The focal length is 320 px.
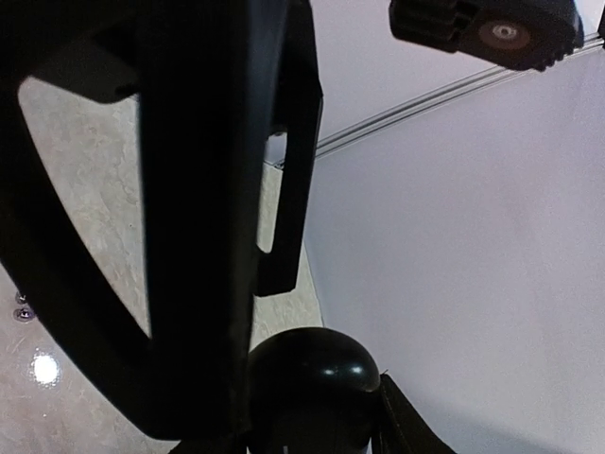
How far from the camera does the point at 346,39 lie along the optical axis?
19.71 inches

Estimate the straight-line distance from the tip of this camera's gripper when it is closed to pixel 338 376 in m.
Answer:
0.028

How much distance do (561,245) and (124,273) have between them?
30.25 inches

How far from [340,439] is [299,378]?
0.022 m

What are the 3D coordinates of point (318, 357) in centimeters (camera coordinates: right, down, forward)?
(0.3, 3.2, 7.4)

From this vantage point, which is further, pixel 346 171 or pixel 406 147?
pixel 346 171

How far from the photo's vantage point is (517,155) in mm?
590

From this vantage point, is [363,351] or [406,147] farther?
[406,147]

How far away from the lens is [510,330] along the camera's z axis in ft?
1.791

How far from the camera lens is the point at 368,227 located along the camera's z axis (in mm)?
741

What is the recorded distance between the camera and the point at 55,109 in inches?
12.27

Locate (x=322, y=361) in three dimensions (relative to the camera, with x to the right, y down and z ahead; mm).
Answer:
(5, 33, 73)

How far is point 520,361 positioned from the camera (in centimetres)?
52.2

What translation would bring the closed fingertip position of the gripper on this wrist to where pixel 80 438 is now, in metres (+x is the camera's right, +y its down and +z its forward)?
(-0.226, 0.162, 0.127)

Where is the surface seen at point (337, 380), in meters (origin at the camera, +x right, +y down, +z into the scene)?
(0.008, 0.037, 0.071)

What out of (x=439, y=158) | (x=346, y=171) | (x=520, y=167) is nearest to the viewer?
(x=520, y=167)

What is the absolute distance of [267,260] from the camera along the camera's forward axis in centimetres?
11.6

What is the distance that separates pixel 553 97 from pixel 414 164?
390 millimetres

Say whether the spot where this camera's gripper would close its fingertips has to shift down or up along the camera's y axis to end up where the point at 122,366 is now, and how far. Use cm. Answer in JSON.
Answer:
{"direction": "up", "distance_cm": 3.4}

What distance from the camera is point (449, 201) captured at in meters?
0.657

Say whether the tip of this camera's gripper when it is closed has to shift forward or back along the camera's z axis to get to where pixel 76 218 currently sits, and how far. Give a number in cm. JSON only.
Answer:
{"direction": "forward", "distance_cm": 21.8}

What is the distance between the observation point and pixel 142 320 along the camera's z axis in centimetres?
35.0

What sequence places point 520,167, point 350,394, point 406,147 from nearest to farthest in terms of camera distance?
1. point 350,394
2. point 520,167
3. point 406,147

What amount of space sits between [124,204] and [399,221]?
1.830 ft

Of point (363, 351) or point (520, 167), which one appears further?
point (520, 167)

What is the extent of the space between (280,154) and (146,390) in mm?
816

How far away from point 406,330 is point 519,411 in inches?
12.84
